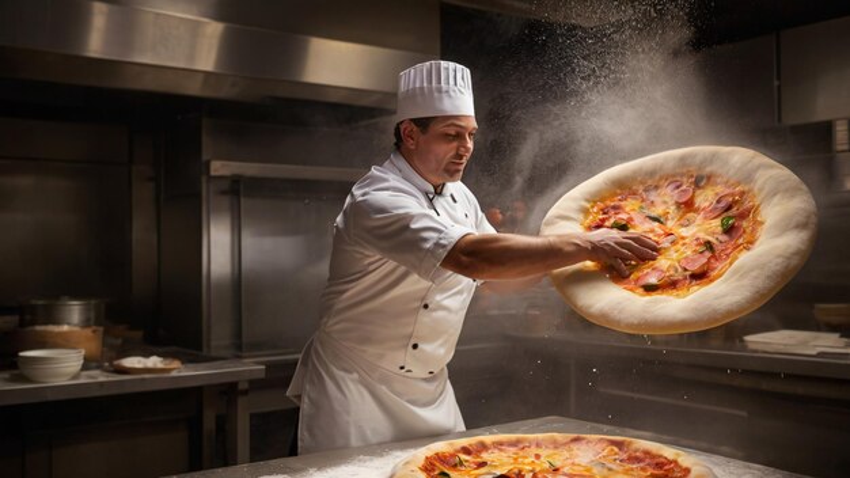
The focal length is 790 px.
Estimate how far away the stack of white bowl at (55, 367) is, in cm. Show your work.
Opposite edges: (17, 363), (84, 360)
Physical size ≈ 24.8 cm
Size in pixels = √((84 - 17)² + (363 - 360)²) = 67 px
Depth = focal length × physical size / size in pixels = 790 × 24.8 / 67 = 292.4 cm
